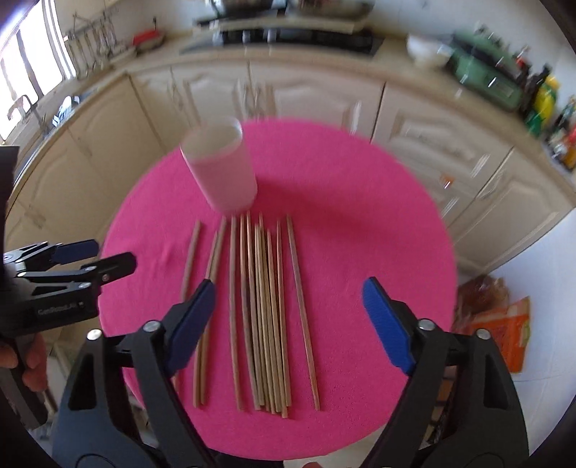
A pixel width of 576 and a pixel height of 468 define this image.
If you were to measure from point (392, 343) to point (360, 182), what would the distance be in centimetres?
28.7

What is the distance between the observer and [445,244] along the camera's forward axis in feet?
0.88

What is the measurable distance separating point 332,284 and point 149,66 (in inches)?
42.18

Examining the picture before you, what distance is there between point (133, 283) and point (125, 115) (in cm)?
109.1

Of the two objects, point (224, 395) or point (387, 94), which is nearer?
point (224, 395)

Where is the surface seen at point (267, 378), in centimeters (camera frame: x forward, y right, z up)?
(19.5, -2.5, -16.9)

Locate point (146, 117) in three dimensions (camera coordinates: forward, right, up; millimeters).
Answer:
(982, -831, 599)

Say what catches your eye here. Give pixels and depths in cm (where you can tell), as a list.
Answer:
- bright pink cloth (360,252): 27.2 cm
- green appliance (486,79)
- beige counter (325,59): 43.3 cm
- pale pink cup (221,169): 23.2 cm

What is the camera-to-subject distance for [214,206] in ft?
0.94

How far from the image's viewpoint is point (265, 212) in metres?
0.31

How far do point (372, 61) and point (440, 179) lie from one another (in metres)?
0.40

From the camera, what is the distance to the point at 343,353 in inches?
8.29

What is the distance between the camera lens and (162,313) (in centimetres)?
23.9

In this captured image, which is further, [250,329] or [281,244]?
[281,244]

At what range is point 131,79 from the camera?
0.75 metres

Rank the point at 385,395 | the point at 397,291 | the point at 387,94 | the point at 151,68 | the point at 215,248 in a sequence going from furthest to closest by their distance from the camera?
the point at 151,68
the point at 387,94
the point at 215,248
the point at 397,291
the point at 385,395

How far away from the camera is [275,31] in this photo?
0.50 meters

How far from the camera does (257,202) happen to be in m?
0.32
